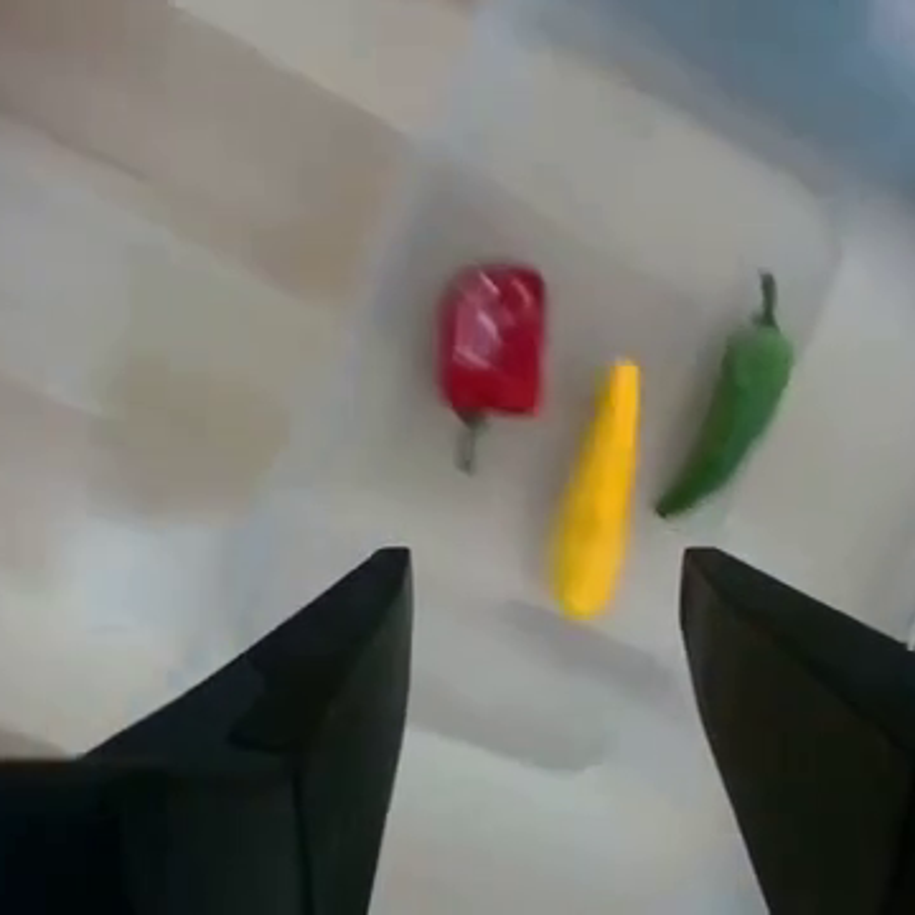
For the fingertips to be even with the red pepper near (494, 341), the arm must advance 8.8 centimetres.
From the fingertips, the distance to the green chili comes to 11.3 centimetres.
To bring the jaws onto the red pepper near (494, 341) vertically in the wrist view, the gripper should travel 1.3 centimetres up.
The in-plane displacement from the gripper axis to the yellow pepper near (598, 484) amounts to 1.7 centimetres to the right and 2.3 centimetres down.
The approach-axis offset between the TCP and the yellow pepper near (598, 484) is 9.0 centimetres.
